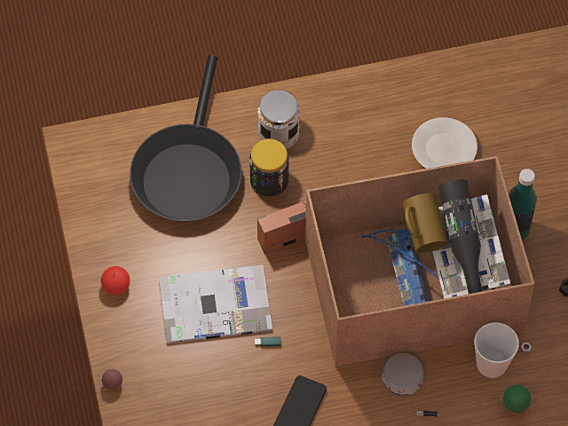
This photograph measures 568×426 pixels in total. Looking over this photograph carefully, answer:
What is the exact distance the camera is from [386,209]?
433.2cm

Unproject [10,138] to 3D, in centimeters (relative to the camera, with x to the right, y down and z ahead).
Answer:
(-74.3, -20.4, 560.1)

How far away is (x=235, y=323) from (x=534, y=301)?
62.8 cm

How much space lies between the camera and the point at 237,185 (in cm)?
440.5

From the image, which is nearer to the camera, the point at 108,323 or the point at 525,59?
the point at 108,323

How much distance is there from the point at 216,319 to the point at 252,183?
32.6 centimetres

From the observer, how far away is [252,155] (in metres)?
4.358

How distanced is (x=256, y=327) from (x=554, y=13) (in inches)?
74.72

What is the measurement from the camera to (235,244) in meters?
4.387

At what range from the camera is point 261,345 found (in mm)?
4266

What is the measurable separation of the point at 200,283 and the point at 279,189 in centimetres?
27.4

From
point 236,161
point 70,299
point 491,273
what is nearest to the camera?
point 491,273

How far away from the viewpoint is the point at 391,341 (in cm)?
419.7

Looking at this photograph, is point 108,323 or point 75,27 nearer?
point 108,323

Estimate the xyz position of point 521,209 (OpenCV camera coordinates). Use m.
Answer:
(0.491, -0.006, 4.271)

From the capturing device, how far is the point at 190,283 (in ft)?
14.208

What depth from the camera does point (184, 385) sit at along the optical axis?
13.876 ft
